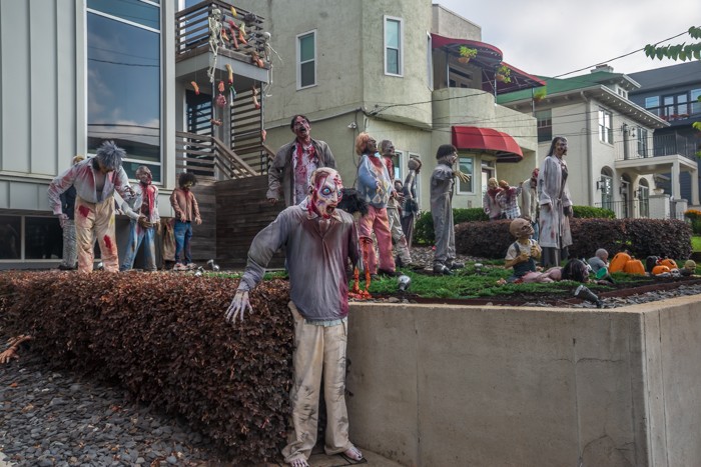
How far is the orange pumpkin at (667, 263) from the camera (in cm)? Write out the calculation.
Edges: (659, 260), (678, 267)
Physical size ≈ 31.7 cm
Size in pixels = sqrt((678 - 659)^2 + (267 - 260)^2) = 20 px
Focal length ≈ 620 px
Depth = focal length * physical size / size in pixels = 620 * 31.7 / 20 = 982.7 cm
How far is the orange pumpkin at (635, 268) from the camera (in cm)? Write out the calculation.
Edges: (623, 269), (645, 269)
Physical size ≈ 31.8 cm
Size in pixels = 645 - 623 = 22 px
Depth = focal length * physical size / size in pixels = 620 * 31.8 / 22 = 896.2 cm
